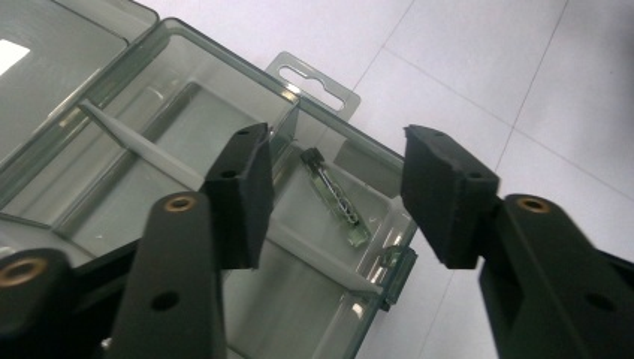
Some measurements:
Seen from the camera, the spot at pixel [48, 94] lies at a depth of 15 cm.
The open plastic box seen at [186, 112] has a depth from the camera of 16 cm.
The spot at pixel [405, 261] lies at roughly 12 cm from the camera.
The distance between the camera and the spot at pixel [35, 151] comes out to 11 cm.
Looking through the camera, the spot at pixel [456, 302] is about 16 cm away.
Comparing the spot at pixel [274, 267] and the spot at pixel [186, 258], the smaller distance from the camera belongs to the spot at pixel [186, 258].
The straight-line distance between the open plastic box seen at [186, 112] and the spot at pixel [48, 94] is 6 cm.
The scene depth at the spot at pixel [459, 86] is 20 cm.
